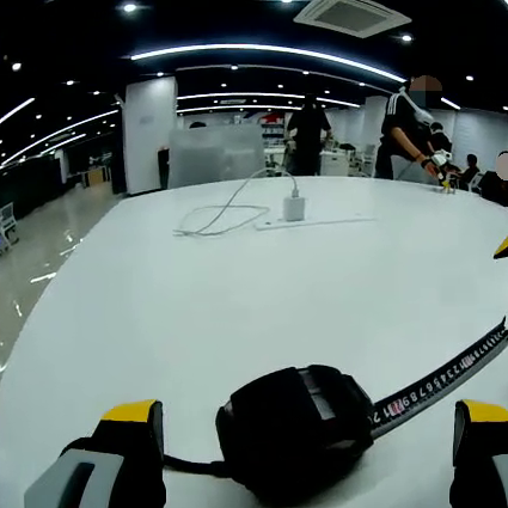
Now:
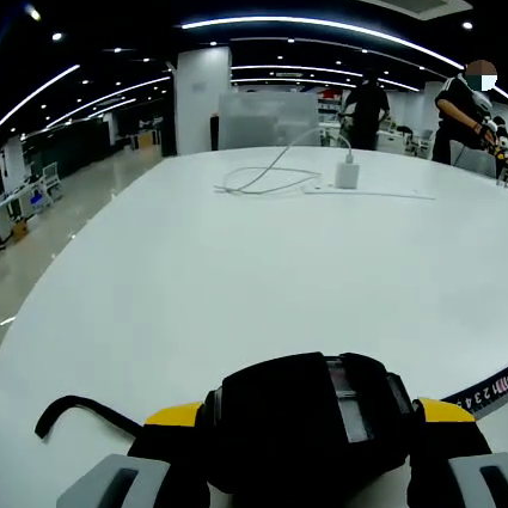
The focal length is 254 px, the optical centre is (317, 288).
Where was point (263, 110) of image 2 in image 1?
[210, 141]
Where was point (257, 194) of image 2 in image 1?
[214, 235]
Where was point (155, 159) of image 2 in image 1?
[107, 197]
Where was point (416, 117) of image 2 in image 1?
[358, 133]
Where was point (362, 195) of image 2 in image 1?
[310, 225]
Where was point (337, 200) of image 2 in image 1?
[288, 232]
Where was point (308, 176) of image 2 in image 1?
[259, 212]
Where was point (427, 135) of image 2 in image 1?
[369, 150]
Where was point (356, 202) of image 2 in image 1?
[306, 232]
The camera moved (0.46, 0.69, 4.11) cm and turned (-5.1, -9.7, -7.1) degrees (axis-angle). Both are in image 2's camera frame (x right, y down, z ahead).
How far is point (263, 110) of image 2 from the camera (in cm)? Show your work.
In image 1: (210, 141)
Lens distortion: too large to triangulate
Estimated depth ≈ 88.8 cm
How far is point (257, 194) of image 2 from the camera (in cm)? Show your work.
In image 1: (214, 235)
Lens distortion: too large to triangulate
Estimated depth ≈ 43.6 cm
